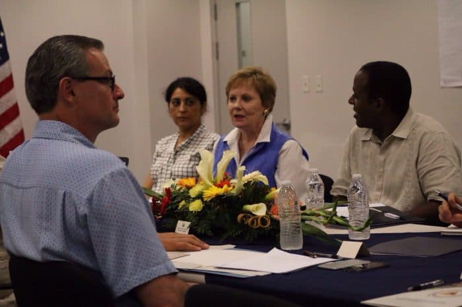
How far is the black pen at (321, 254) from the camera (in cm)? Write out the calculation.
Edge pixels: (303, 253), (339, 258)
True span parallel to the image plane ≈ 11.4 cm
Apparent span = √((339 − 303)² + (258 − 253)²) = 36 px
Focal length ≈ 680 px
Distance = focal length × true span ÷ apparent span = 680 × 11.4 ÷ 36 = 215.3 cm
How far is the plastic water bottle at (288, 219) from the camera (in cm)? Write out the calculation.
Edge pixels: (286, 180), (291, 250)
True span parallel to the image plane ≈ 23.7 cm
Apparent span = √((291 − 286)² + (250 − 180)²) = 70 px
Distance = focal length × true span ÷ apparent span = 680 × 23.7 ÷ 70 = 230.2 cm
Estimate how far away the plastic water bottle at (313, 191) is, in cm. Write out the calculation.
Edge pixels: (314, 168), (314, 209)
True span parallel to the image plane ≈ 19.2 cm
Apparent span = 209 − 168 = 41 px
Distance = focal length × true span ÷ apparent span = 680 × 19.2 ÷ 41 = 318.4 cm
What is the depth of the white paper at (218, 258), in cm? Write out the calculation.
Edge pixels: (180, 257), (261, 255)
True span parallel to the image plane ≈ 26.1 cm
Apparent span = √((261 − 180)² + (257 − 255)²) = 81 px
Distance = focal length × true span ÷ apparent span = 680 × 26.1 ÷ 81 = 219.1 cm
